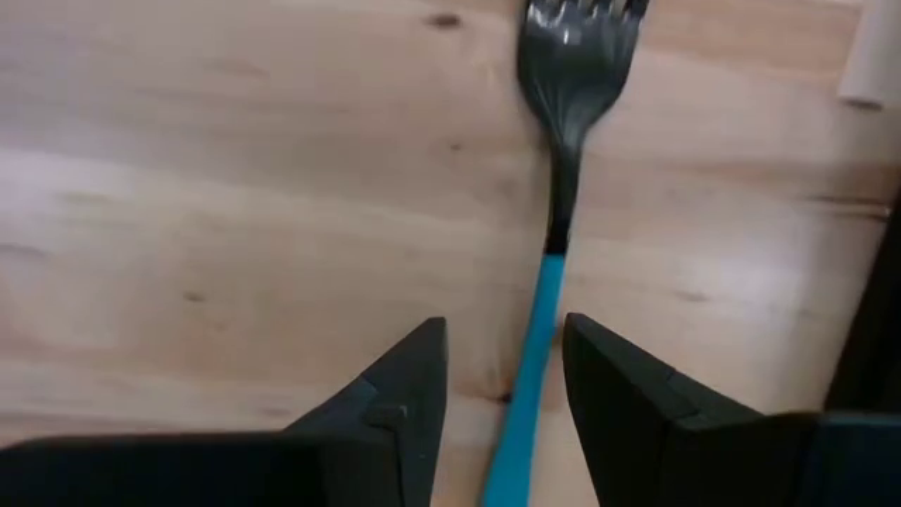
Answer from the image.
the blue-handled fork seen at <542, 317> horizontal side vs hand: right
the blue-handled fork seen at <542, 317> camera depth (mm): 112
